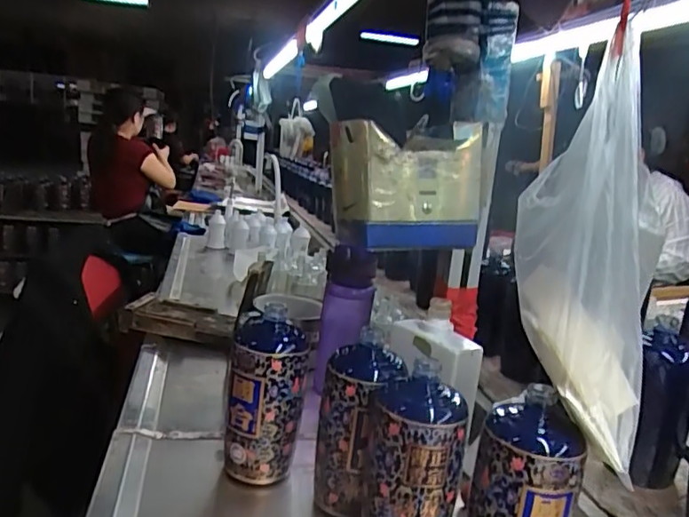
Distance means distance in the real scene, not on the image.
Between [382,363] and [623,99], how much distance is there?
31.4cm

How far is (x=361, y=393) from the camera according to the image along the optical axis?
1.787 feet

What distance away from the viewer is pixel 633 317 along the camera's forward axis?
17.30 inches

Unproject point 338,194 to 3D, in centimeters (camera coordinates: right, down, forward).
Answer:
(-0.7, -7.7, 68.4)

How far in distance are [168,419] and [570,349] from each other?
589mm

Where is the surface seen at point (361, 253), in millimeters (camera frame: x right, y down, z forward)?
(25, -7, 831)

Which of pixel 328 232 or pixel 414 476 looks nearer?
pixel 414 476

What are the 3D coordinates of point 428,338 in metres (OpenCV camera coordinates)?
(0.093, 0.089, 0.641)

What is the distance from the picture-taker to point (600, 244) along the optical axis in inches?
17.51

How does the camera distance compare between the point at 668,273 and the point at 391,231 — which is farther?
the point at 668,273

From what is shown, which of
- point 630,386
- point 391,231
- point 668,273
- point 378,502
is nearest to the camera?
point 630,386

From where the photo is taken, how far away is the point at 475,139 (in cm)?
64.0

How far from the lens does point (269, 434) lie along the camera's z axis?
600 mm

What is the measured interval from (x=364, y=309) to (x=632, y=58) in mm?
495

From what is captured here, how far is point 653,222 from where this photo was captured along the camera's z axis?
0.477 m

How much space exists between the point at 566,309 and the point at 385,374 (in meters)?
0.187

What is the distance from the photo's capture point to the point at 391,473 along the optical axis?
483mm

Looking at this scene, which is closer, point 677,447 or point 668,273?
point 677,447

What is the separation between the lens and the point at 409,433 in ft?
1.560

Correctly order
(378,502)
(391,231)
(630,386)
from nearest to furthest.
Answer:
(630,386) → (378,502) → (391,231)

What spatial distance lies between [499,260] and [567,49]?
51.68 inches

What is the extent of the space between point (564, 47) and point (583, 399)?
1853mm

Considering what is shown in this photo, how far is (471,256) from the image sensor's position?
26.25 inches
